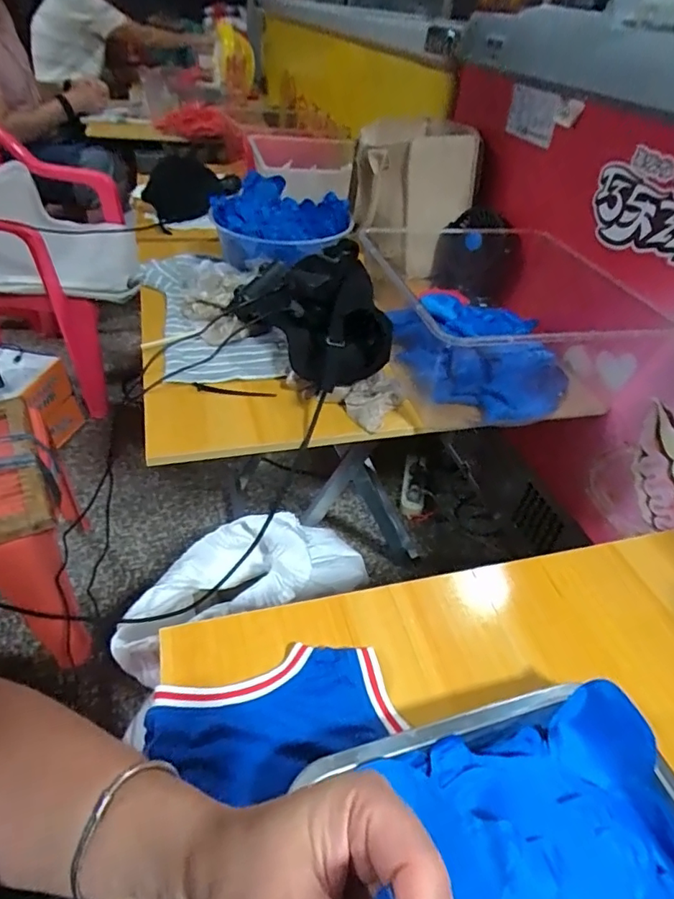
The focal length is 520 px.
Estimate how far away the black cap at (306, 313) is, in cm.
69.2
